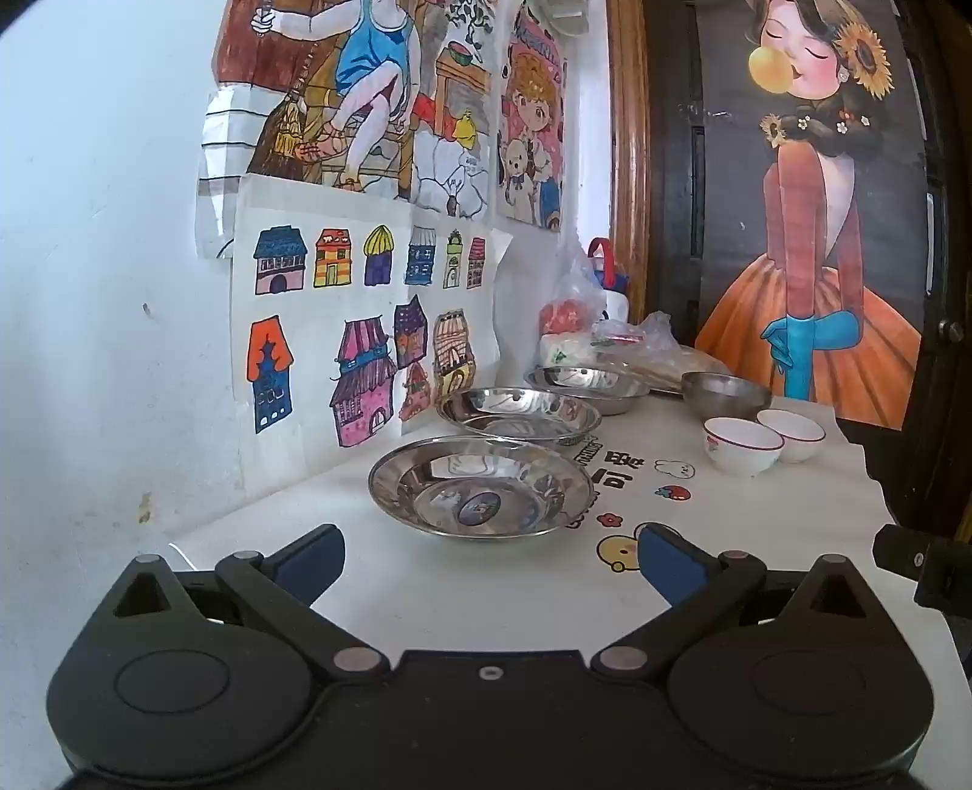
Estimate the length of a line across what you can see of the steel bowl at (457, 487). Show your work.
Physical size ≈ 15.9 cm
Edges: (369, 478), (593, 497)
Size in pixels = √((593 - 369)² + (497 - 478)²) = 225 px
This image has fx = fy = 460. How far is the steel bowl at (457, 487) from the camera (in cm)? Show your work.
Distance from the camera = focal length × physical size / size in pixels = 460 × 15.9 / 225 = 32.5 cm
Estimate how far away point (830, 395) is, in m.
0.87
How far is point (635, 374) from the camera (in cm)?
66.5
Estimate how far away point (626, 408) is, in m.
0.55
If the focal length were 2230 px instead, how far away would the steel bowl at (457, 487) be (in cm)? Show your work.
Distance from the camera = focal length × physical size / size in pixels = 2230 × 15.9 / 225 = 157.6 cm
